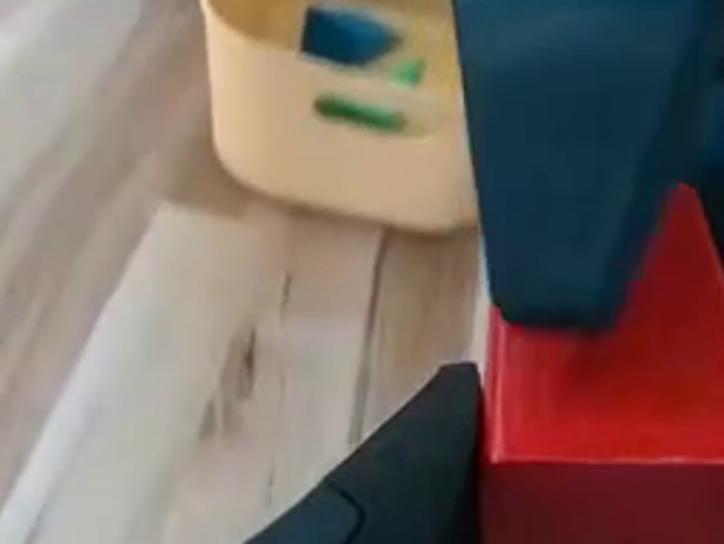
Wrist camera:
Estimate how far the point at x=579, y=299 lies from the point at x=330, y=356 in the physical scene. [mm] 267
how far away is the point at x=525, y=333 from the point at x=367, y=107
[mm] 260
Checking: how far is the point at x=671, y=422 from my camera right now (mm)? 83
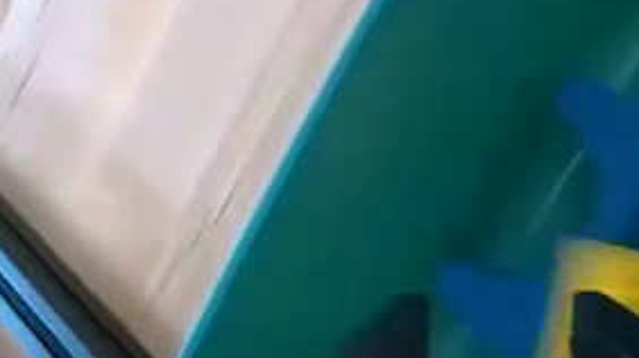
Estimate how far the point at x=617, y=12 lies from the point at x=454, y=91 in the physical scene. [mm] 50
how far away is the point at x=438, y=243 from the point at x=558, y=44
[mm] 58
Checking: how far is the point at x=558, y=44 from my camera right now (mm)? 173
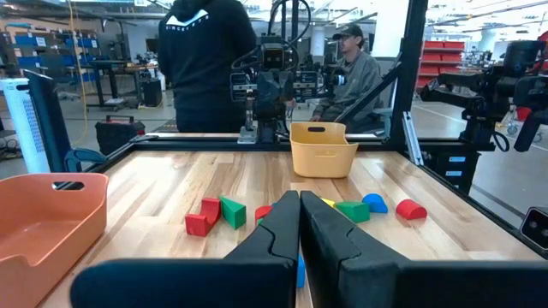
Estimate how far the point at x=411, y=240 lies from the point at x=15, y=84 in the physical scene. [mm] 2829
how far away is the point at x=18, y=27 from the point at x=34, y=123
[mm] 2723
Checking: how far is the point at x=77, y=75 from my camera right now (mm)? 4367
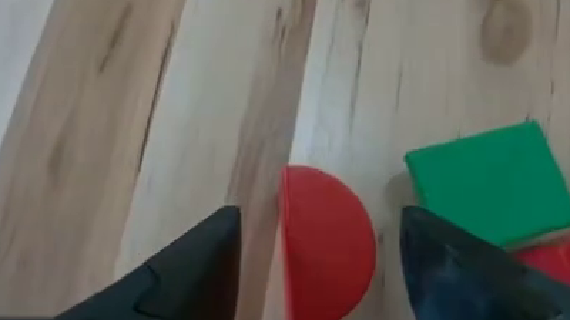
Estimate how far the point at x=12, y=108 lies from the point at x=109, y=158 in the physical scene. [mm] 35
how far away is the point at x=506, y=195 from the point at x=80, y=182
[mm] 119
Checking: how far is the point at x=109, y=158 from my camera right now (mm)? 139
